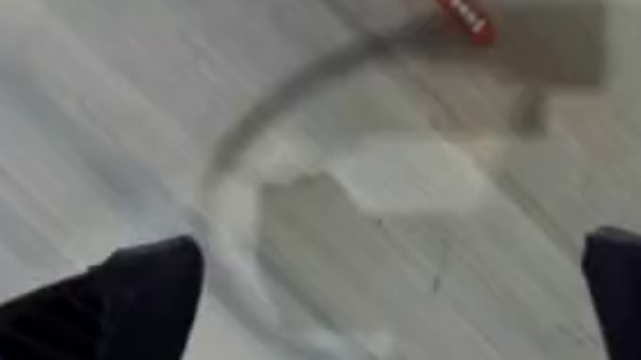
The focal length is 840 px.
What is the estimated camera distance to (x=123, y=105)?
0.330 meters

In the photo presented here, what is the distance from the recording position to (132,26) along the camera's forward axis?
1.058 feet

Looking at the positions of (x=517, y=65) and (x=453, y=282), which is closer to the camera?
(x=517, y=65)

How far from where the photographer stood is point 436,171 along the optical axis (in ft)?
1.033

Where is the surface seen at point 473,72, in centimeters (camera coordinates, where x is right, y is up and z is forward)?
(5.6, 3.9, 30.5)

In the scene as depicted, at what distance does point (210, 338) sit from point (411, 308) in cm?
8.2

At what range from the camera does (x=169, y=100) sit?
326mm

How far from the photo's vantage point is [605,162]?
303 mm

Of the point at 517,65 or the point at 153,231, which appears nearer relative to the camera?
the point at 517,65

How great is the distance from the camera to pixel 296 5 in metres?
0.311

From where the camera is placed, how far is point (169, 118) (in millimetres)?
328

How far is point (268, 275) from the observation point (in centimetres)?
33.4

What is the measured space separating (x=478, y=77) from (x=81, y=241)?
0.554 feet

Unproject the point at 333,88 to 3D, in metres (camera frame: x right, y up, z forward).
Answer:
(0.005, 0.034, 0.315)

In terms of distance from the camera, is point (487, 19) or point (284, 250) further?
point (284, 250)

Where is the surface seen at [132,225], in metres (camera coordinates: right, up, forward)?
(-0.073, -0.018, 0.339)

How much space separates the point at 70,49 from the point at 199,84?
0.051 m

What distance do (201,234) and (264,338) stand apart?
0.049 metres

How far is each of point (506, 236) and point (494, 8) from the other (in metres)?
0.085

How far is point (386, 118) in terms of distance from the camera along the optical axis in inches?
12.36

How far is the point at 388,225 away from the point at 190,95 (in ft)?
0.294
